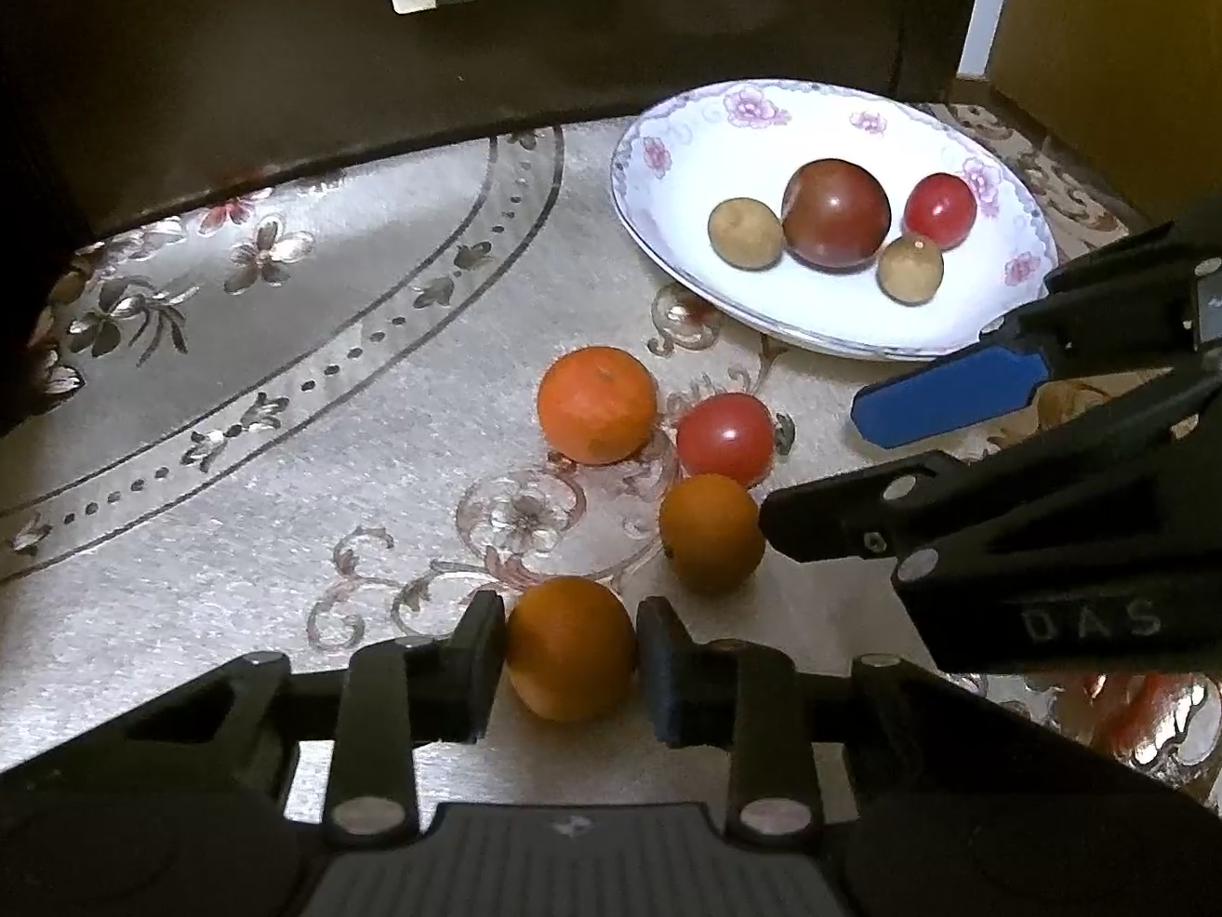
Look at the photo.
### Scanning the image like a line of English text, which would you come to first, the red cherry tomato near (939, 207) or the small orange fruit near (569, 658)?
the small orange fruit

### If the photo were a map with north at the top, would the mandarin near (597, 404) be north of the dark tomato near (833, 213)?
no

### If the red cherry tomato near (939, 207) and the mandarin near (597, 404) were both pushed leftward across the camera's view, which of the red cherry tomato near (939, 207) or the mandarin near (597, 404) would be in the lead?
the mandarin

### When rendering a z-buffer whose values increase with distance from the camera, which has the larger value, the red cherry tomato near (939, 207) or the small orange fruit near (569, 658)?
the red cherry tomato

